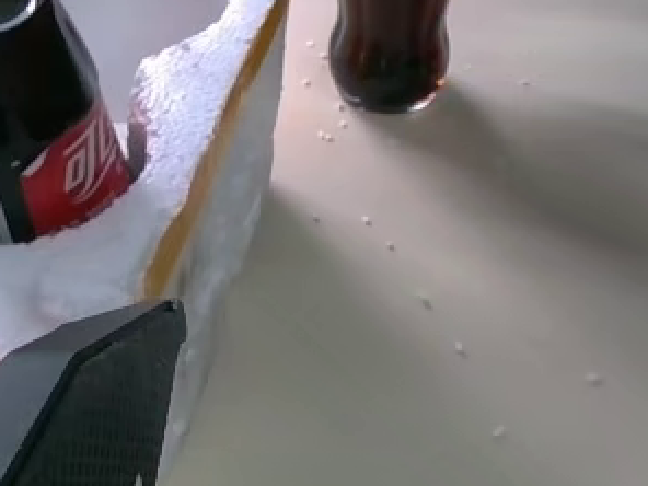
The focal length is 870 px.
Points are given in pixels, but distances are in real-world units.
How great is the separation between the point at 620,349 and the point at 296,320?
0.384 feet

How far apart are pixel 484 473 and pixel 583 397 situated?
0.158ft

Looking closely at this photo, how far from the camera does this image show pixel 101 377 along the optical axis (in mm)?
81

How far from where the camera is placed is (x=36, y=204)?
20.7cm

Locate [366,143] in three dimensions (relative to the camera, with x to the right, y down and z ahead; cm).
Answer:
(1.9, -4.3, 38.1)

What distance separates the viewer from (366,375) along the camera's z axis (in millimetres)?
293

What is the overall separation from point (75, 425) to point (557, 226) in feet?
0.978

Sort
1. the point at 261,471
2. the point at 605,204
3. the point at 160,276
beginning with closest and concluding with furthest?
the point at 160,276, the point at 261,471, the point at 605,204

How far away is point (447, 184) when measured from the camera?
0.364 m

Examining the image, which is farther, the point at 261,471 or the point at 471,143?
the point at 471,143

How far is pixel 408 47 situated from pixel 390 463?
0.619ft

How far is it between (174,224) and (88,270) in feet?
0.074

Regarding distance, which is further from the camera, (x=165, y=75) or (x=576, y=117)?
(x=576, y=117)

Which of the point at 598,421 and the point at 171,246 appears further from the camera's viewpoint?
the point at 598,421

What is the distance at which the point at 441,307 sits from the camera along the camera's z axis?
315mm

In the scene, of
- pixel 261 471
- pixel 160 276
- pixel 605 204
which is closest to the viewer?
pixel 160 276

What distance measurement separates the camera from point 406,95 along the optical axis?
0.392 meters

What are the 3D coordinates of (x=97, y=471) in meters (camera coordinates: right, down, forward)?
(-0.020, 0.021, 0.079)

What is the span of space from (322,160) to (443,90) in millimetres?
79

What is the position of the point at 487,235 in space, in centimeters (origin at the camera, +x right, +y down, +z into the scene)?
(6.6, -0.3, 34.4)

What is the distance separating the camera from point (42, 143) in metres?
0.200

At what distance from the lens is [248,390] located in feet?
0.941

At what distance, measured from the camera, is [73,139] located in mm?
205
